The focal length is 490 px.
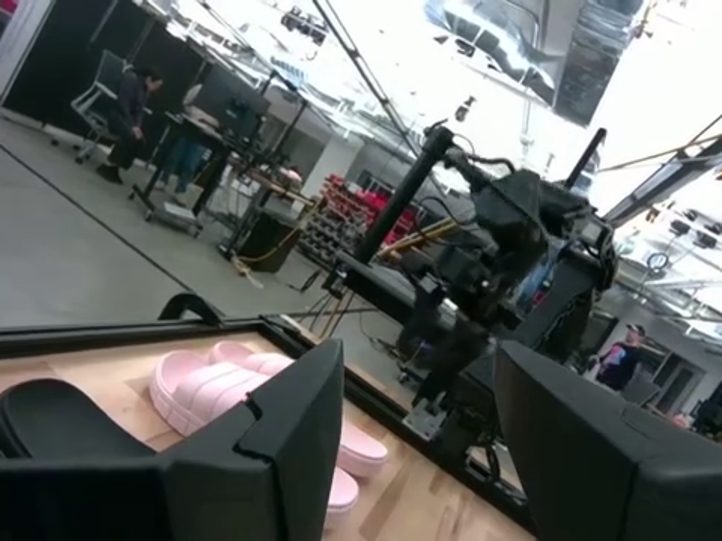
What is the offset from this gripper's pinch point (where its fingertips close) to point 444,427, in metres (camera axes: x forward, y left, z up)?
(0.582, -0.106, -0.205)

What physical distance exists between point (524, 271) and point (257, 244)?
3414mm

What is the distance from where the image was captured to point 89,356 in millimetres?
449

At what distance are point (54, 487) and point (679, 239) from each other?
4613 millimetres

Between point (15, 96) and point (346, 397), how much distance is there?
437.9 centimetres

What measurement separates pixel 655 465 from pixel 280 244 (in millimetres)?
3819

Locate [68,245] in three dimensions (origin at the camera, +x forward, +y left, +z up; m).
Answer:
(2.615, 1.548, 0.132)

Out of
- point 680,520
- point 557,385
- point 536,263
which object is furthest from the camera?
point 536,263

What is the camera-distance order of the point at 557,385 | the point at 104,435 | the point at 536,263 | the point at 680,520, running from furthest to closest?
the point at 536,263
the point at 104,435
the point at 557,385
the point at 680,520

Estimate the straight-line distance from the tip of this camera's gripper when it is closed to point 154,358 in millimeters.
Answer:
458

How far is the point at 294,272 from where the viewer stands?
4.02m

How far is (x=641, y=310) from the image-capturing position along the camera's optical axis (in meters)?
3.96

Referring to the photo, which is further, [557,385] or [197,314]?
[197,314]

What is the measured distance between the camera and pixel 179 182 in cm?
389.8

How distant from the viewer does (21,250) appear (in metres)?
2.32

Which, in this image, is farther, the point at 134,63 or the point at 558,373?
the point at 134,63

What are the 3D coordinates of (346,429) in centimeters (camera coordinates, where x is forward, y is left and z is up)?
(53.2, 1.5, -17.3)

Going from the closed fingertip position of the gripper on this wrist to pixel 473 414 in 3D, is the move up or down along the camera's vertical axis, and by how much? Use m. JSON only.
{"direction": "down", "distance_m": 0.183}

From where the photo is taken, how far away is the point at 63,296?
7.082ft

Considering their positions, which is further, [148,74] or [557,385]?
[148,74]

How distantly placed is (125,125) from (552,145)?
136.65 inches

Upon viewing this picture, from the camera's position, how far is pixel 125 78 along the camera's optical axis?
383.7cm

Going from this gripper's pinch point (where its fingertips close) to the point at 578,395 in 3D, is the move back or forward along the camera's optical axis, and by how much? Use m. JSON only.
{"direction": "back", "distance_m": 0.034}

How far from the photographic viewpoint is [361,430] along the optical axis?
594 mm

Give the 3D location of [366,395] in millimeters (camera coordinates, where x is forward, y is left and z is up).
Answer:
(682, -8, -175)

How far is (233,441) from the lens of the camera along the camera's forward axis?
0.06 m

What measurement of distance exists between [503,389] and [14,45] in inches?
189.94
